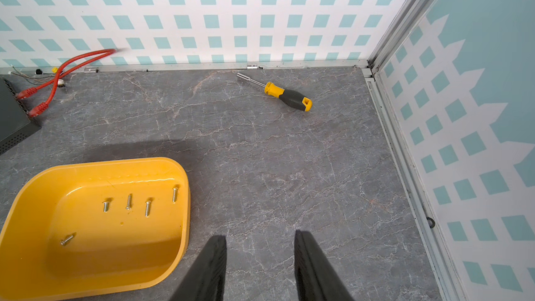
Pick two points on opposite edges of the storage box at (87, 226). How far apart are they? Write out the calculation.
Real span: about 17.8 cm
Endpoints: (79, 164), (96, 295)
Apparent span = sqrt((96 - 79)^2 + (295 - 164)^2) = 132 px
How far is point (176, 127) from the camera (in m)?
0.436
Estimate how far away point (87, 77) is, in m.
0.478
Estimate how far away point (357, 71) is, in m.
0.533
